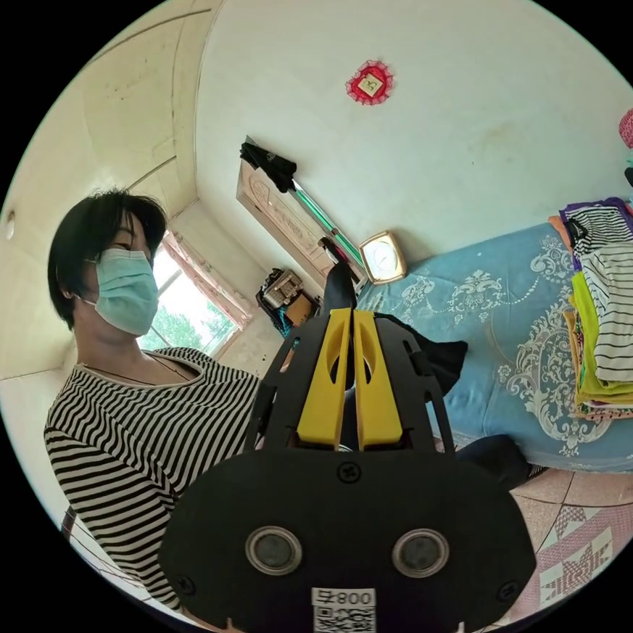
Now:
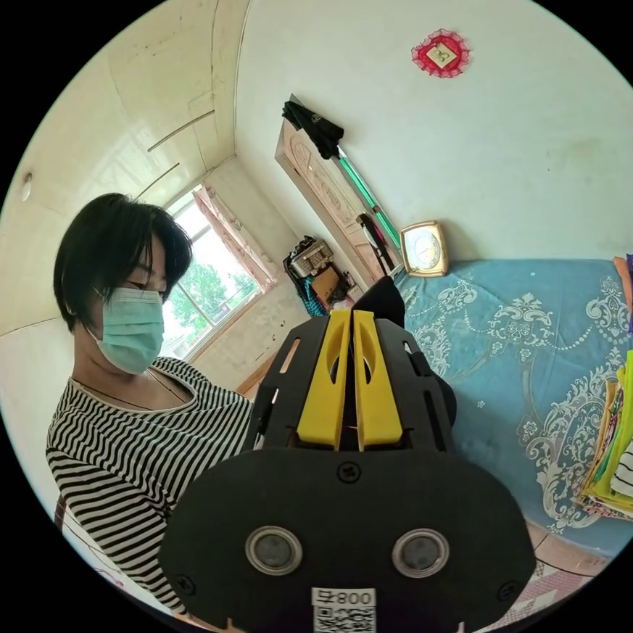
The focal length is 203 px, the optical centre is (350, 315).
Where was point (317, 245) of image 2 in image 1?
[286, 275]
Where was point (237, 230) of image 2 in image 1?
[207, 271]
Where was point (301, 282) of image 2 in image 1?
[276, 313]
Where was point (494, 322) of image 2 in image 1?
[452, 300]
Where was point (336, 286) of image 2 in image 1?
[310, 312]
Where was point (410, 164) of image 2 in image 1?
[357, 186]
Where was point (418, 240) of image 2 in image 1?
[375, 251]
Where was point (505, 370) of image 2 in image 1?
[469, 333]
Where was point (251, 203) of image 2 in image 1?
[217, 244]
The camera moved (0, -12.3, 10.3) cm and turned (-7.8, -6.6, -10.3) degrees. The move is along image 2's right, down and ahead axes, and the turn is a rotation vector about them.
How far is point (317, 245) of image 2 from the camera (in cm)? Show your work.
In image 1: (286, 275)
Lens distortion: small
Without the rotation = (286, 275) rotated by (7.8, 6.6, 10.3) degrees = (319, 238)
Shift in y = 238 - 245 = -7 px, too small to triangulate
Depth ~ 268.9 cm
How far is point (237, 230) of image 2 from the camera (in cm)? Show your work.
In image 1: (207, 271)
Lens distortion: too large to triangulate
Depth ~ 290.2 cm
